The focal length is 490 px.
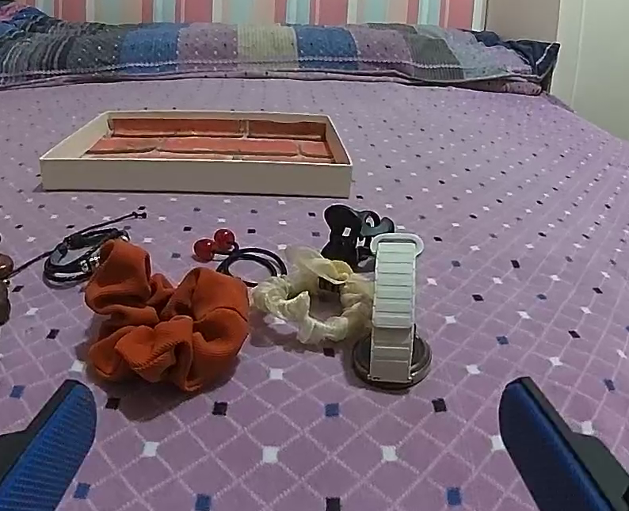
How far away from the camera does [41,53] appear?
3.857 ft

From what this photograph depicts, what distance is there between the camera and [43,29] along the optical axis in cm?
144.4

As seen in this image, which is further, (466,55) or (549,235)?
(466,55)

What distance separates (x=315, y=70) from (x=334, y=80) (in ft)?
0.192

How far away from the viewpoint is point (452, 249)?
1.299 feet

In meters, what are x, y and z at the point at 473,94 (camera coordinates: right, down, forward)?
(0.438, -0.437, 1.242)

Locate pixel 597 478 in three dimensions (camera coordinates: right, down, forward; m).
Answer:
(0.050, 0.039, 0.069)

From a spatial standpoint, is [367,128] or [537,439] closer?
[537,439]

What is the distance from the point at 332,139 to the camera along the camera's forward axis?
2.089 feet

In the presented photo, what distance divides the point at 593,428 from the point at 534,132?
78.0 cm

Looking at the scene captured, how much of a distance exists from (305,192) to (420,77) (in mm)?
988

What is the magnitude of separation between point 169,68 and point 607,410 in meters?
1.266

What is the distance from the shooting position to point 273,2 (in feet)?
5.720

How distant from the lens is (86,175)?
464 millimetres

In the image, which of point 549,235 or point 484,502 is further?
point 549,235

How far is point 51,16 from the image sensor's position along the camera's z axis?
1.657 m

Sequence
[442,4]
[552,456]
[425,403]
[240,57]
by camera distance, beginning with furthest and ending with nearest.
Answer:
[442,4]
[240,57]
[425,403]
[552,456]

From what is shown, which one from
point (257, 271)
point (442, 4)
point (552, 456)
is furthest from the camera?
point (442, 4)

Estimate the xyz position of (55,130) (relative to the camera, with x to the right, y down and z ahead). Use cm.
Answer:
(-43.0, -20.8, 71.5)

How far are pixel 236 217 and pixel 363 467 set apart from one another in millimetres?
281

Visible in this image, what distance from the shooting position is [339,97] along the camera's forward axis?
3.464 ft

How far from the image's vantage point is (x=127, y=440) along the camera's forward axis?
201mm

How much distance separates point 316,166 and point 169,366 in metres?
0.312
